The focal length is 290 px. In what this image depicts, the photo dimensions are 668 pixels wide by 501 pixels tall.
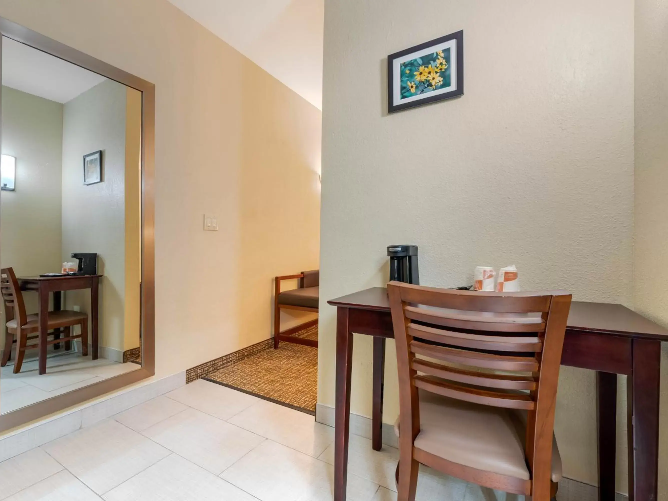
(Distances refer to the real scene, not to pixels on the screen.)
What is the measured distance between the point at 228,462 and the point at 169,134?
204cm

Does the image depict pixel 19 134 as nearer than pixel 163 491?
No

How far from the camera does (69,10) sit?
1587 mm

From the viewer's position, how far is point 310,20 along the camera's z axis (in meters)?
2.27

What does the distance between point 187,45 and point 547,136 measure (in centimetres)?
242

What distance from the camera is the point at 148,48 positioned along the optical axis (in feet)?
6.39

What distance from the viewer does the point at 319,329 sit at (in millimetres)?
1779

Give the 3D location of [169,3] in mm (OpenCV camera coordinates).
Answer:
(-1126, -1701, 2048)

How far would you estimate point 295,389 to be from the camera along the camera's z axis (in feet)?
6.97

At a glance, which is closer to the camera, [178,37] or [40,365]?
[40,365]

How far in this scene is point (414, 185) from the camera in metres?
1.51

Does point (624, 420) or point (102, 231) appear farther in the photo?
point (102, 231)

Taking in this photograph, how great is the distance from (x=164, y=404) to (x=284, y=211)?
202cm

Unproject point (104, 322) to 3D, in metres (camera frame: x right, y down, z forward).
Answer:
(-1.42, 0.45, 1.86)

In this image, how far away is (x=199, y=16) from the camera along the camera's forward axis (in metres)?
2.18

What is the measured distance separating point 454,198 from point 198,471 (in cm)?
172

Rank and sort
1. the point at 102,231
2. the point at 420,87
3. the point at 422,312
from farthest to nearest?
the point at 102,231 → the point at 420,87 → the point at 422,312

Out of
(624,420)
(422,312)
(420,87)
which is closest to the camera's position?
(422,312)

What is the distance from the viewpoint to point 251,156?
2768 millimetres

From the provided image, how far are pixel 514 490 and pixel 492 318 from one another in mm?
456

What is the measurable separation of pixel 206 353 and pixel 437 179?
213 cm

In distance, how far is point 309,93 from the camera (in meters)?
3.42

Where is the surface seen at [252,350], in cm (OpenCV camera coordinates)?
(-76, 94, 280)
